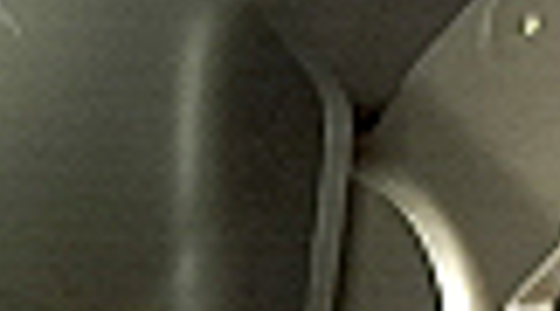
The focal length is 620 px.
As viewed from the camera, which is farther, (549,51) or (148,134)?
(148,134)

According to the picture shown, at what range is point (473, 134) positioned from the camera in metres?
0.184

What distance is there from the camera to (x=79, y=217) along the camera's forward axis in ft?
0.643

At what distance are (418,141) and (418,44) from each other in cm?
14.3

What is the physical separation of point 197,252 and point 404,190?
7.4cm

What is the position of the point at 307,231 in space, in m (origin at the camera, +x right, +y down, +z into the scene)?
(0.009, 0.025, 0.202)

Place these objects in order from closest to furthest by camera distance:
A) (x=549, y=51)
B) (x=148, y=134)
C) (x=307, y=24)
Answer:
(x=549, y=51) → (x=148, y=134) → (x=307, y=24)

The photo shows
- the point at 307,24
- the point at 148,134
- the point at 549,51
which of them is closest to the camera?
the point at 549,51

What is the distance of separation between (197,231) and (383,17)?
157mm

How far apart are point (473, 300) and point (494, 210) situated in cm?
2.5

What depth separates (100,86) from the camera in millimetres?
203

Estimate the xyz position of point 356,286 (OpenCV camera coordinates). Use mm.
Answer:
(25, 43, 206)

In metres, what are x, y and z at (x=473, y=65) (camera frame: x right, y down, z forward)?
(0.053, -0.024, 0.188)

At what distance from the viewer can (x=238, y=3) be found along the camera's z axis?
22.6 cm

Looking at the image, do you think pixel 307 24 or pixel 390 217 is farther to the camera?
pixel 307 24

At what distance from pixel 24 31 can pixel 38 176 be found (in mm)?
46

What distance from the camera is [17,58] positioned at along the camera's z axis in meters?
0.189

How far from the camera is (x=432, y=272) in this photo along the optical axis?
180mm

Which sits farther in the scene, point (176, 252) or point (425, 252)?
point (176, 252)

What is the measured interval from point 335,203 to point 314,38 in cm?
11.5

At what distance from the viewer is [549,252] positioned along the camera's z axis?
0.537 ft

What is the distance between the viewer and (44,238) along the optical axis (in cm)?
18.9

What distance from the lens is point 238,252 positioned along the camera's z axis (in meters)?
0.215
